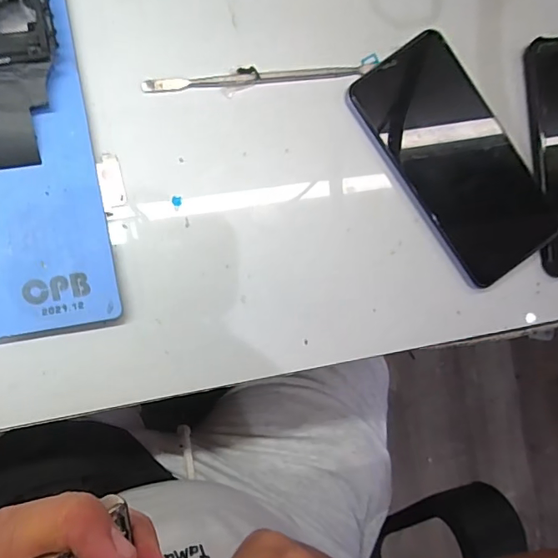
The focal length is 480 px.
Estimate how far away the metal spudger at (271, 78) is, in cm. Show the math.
Opposite edges: (140, 87), (375, 64)
Real size ≈ 15.1 cm
Size in pixels = sqrt((375 - 140)^2 + (87 - 64)^2) = 236 px
Depth = focal length * real size / size in pixels = 480 * 15.1 / 236 = 30.7 cm
